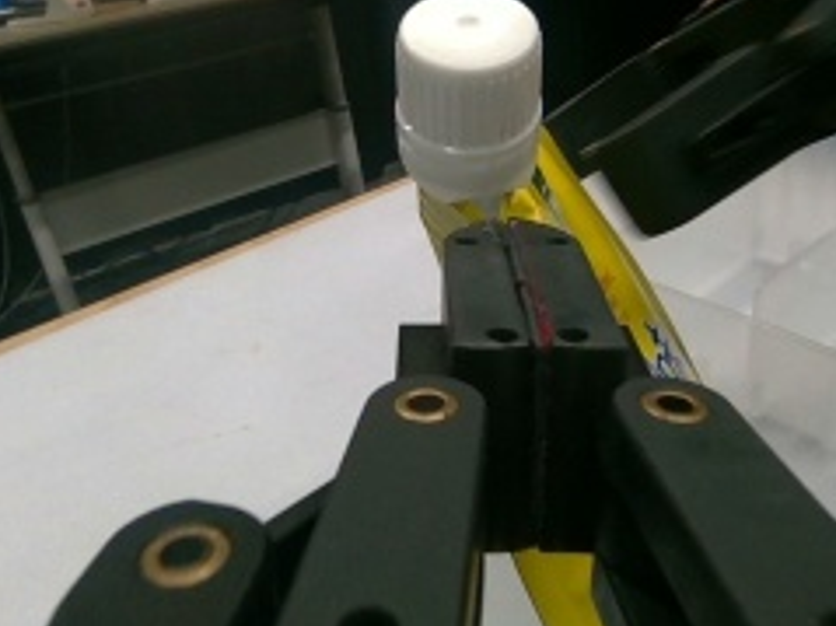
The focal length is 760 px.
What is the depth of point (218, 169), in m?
1.800
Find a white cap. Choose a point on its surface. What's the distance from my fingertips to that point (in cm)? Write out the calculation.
Where the fingertips would meet: at (495, 292), depth ≈ 11.4 cm
White cap: at (470, 50), depth ≈ 10.8 cm
Forward = object depth - fingertip depth = 10.8 - 11.4 = -0.6 cm
Right of the fingertips ≈ -0.4 cm
Down from the fingertips ≈ -3.5 cm
Total distance = sqrt(forward^2 + right^2 + down^2) = sqrt((-0.6)^2 + (-0.4)^2 + (-3.5)^2) = 3.6 cm
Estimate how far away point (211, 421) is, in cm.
36.9
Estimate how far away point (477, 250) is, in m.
0.110
